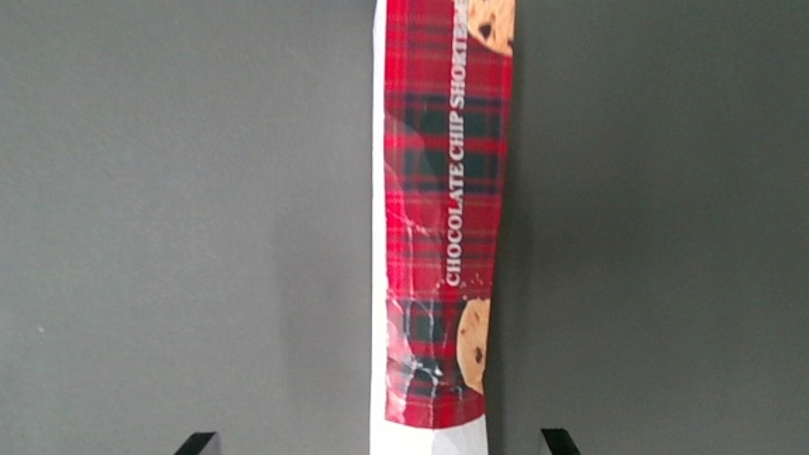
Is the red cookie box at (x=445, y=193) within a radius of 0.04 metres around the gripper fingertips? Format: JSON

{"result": false}

